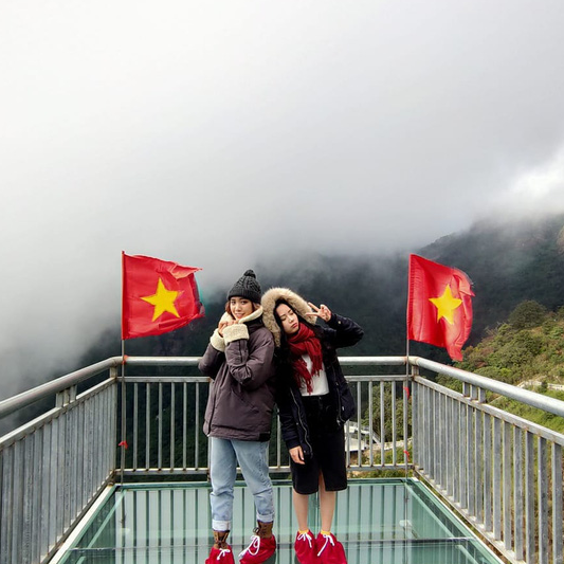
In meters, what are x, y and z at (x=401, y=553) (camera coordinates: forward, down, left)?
(2.61, 1.51, -0.66)

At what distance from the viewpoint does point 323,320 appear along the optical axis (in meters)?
2.71

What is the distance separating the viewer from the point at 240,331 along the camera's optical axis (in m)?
2.38

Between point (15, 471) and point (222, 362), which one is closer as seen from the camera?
point (15, 471)

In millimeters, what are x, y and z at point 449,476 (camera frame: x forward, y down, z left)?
(3361, 1385, -1185)

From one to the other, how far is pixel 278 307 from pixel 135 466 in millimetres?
2288

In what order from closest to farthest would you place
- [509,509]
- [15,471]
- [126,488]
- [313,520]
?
1. [15,471]
2. [509,509]
3. [313,520]
4. [126,488]

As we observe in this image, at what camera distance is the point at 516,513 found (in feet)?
7.75

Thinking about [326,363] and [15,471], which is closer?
[15,471]

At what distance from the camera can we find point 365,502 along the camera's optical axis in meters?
3.49

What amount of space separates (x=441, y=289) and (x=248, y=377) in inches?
88.1

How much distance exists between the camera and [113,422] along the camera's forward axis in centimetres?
377

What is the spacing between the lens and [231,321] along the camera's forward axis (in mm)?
2498

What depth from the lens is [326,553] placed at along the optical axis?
2441 millimetres

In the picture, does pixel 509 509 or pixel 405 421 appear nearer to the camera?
pixel 509 509

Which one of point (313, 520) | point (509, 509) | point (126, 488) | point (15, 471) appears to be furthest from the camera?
point (126, 488)

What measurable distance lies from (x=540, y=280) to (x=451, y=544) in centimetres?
7081

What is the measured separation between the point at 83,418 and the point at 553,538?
272 centimetres

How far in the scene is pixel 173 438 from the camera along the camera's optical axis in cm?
371

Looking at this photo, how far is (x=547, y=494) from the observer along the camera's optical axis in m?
2.18

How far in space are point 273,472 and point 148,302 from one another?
1.83m

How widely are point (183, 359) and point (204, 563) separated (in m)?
1.58

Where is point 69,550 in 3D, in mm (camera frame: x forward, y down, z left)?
(2677, 1527, 1205)
